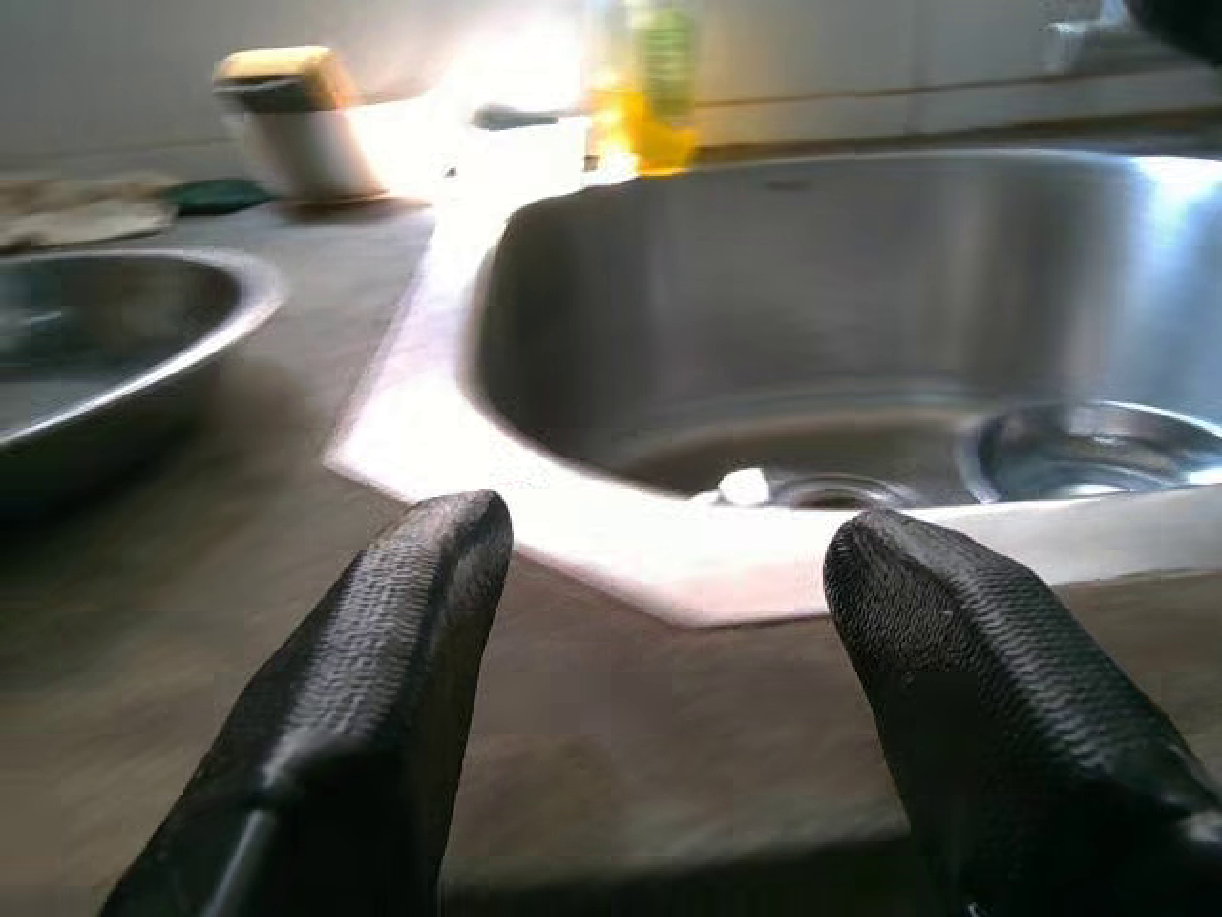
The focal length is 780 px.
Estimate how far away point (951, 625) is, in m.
0.07
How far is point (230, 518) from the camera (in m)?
0.16
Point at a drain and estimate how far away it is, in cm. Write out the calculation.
Pixel: (749, 488)
Endpoints: (719, 486), (915, 493)
Apparent size = sqrt((915 - 719)^2 + (493 - 486)^2) = 196 px
Physical size ≈ 13.4 cm
Distance = focal length * physical size / apparent size = 780 * 13.4 / 196 = 53.3 cm
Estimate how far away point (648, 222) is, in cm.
52.9
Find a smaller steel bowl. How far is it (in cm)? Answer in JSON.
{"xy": [117, 339], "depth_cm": 24.6}
